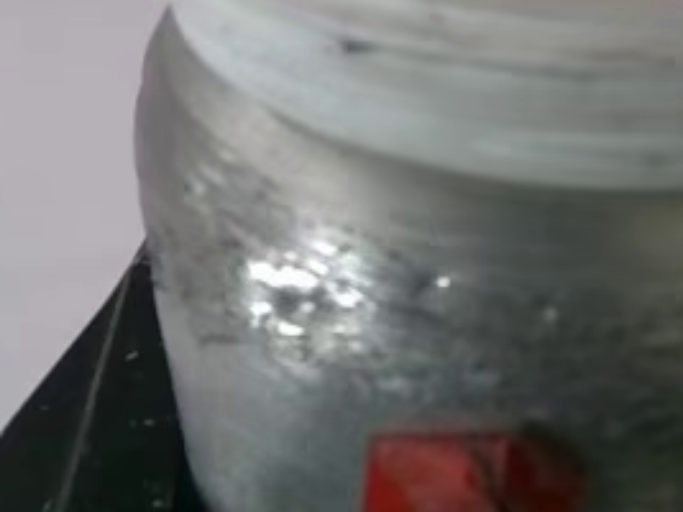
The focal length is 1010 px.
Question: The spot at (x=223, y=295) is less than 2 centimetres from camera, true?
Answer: No

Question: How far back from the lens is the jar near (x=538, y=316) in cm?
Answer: 5.2 centimetres

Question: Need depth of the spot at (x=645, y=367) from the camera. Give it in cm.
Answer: 5.3 centimetres

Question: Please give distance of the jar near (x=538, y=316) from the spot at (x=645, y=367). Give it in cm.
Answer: 0.7 centimetres

